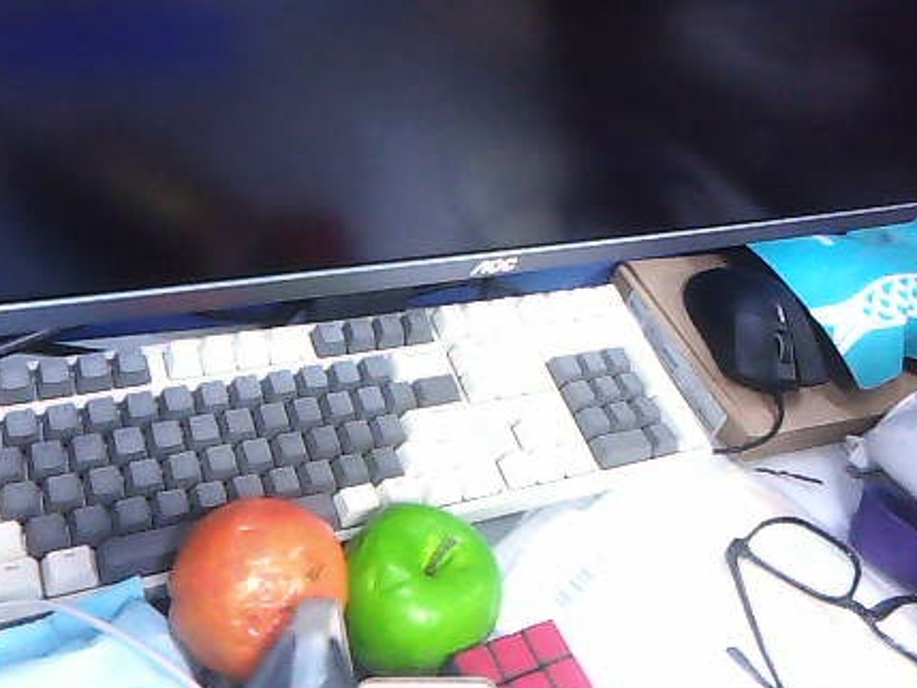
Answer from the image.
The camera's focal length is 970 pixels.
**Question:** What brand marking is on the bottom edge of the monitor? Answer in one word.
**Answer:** AOC

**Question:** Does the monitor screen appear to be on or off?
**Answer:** It appears to be off.

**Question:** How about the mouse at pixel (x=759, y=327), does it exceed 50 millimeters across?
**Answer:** Yes

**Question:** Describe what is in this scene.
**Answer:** A cluttered desk holds a white and grey keyboard in front of a dark AOC monitor, with a black mouse resting on a cardboard box to the right. An orange-red fruit and a green apple sit in front of the keyboard, next to a puzzle cube with a red face. A pair of black-framed glasses lies on a white surface at the lower right.

